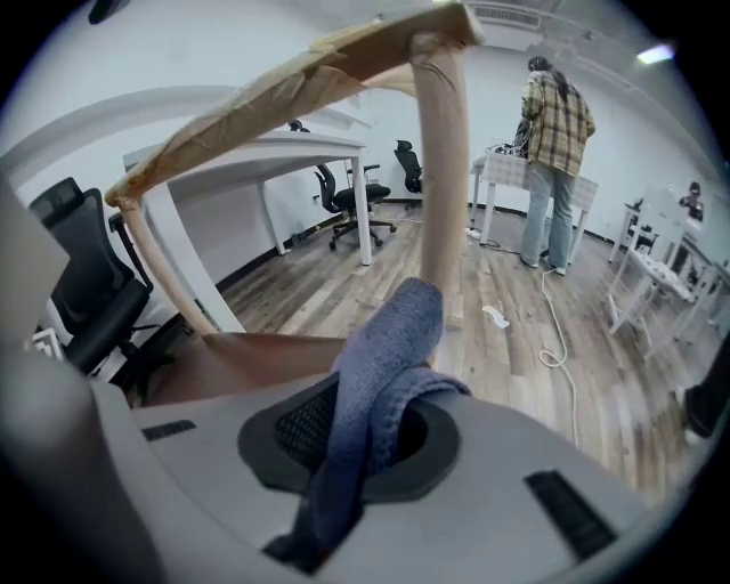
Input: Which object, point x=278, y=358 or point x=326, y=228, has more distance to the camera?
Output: The more distant is point x=326, y=228.
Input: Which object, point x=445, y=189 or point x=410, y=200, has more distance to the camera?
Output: The more distant is point x=410, y=200.
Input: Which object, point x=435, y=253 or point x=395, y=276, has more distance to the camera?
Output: The more distant is point x=395, y=276.
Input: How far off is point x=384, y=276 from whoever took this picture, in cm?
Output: Its depth is about 105.9 cm.
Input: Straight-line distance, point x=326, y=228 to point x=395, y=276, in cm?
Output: Best guess: 139.9 cm.
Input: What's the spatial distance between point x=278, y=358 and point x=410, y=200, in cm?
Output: approx 353.1 cm
